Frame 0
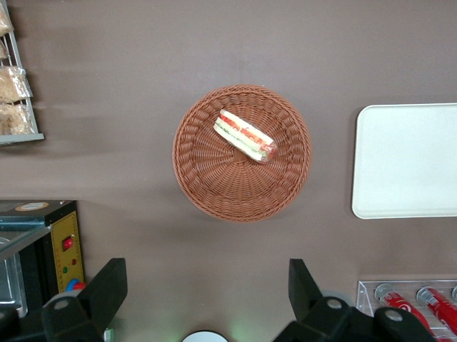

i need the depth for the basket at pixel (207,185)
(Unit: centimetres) 64.1
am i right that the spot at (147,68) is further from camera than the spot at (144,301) no
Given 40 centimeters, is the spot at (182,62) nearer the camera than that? no
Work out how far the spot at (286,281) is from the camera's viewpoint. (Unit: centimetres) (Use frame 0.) 70.1
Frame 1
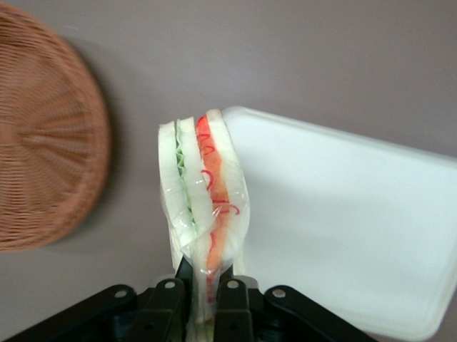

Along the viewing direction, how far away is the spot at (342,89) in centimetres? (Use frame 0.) 61.2
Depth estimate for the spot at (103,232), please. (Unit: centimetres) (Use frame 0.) 67.9
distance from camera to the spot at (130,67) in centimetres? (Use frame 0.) 60.5
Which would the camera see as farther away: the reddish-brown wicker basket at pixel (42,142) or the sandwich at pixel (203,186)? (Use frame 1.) reddish-brown wicker basket
